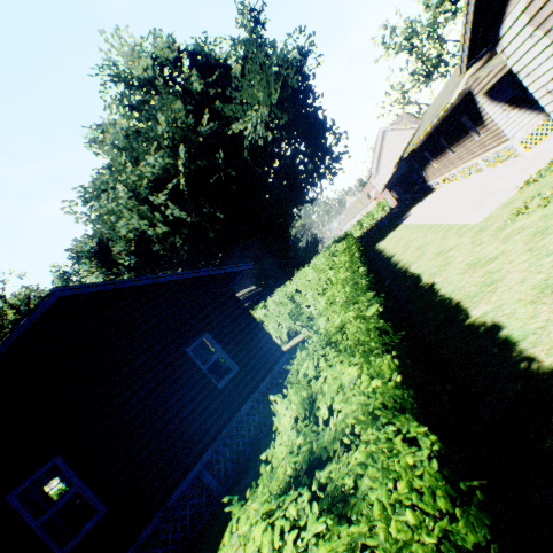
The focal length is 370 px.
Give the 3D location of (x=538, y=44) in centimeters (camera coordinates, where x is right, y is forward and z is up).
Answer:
(616, 810, 546)

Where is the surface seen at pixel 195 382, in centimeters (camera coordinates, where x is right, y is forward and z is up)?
(-232, 1097, -309)

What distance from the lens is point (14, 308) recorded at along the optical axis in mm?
54198

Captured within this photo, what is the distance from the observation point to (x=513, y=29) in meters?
8.45

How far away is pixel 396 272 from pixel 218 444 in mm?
10871

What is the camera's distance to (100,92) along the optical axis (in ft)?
109

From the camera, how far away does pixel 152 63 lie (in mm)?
31701

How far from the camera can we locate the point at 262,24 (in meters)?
35.5

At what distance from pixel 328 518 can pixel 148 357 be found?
9.43m

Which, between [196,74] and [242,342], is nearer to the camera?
[242,342]

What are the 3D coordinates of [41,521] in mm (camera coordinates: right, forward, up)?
(-4523, 7582, -4757)

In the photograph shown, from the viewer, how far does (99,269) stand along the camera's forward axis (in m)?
33.8

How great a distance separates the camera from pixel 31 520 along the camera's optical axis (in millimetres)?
7474

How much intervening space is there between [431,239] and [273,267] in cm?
2025

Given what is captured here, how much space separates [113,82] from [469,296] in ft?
118

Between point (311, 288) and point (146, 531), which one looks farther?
point (311, 288)

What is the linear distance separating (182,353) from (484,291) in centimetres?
841

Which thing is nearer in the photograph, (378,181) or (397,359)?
(397,359)

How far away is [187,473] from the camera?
952 centimetres

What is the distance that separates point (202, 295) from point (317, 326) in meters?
7.09

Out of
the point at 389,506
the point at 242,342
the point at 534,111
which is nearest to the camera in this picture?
the point at 389,506

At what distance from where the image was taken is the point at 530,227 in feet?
30.1

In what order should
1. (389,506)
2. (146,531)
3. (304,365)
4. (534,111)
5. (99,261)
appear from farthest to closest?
(99,261) > (534,111) > (146,531) > (304,365) > (389,506)
